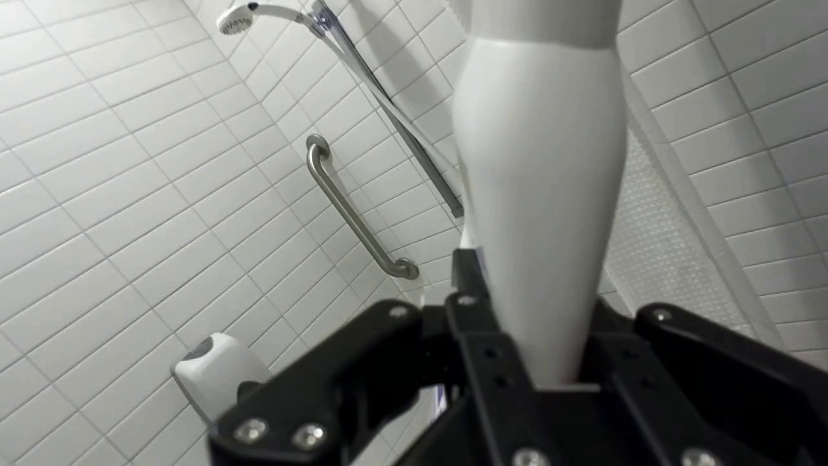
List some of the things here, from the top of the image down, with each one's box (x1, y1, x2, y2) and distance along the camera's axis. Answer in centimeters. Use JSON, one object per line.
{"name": "grey shower rail", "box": [312, 0, 464, 218], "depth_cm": 100.8}
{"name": "metal grab bar", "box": [306, 135, 419, 280], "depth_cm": 131.5}
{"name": "white soap dispenser", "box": [172, 333, 272, 423], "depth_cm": 101.6}

